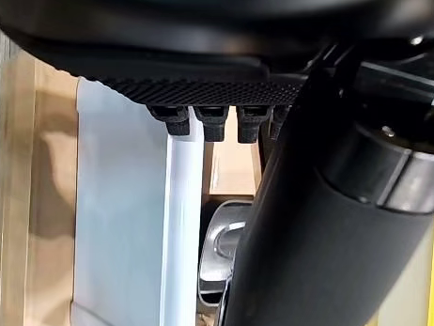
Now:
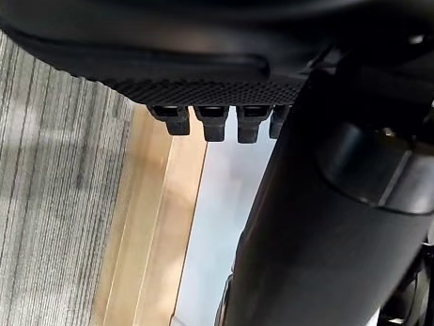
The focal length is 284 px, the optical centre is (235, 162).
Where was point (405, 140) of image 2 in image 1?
on the gripper
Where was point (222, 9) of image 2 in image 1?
on the gripper
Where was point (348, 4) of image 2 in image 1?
on the gripper
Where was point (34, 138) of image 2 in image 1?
out of view
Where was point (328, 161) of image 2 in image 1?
on the gripper
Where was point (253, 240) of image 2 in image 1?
on the gripper
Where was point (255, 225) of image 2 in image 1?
on the gripper
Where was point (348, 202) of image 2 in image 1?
on the gripper
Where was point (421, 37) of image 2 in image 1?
on the gripper
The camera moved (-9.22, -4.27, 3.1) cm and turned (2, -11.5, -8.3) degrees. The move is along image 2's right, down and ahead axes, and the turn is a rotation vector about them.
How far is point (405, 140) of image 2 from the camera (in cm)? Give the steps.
Match in image 1: it moves with the camera, so can't triangulate
Depth by eye ≈ 5.2 cm
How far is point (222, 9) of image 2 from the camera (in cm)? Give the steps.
Match in image 1: it moves with the camera, so can't triangulate
Depth by eye ≈ 4.9 cm
